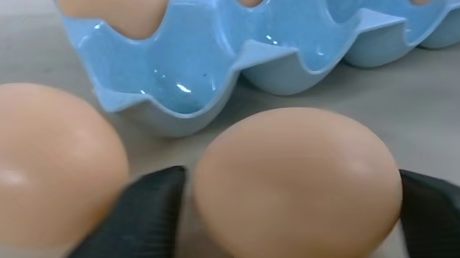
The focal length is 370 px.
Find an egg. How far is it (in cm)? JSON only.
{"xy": [297, 185], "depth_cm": 8.0}
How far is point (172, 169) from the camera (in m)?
0.096
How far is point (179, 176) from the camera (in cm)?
9.5
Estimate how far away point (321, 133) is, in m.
0.085
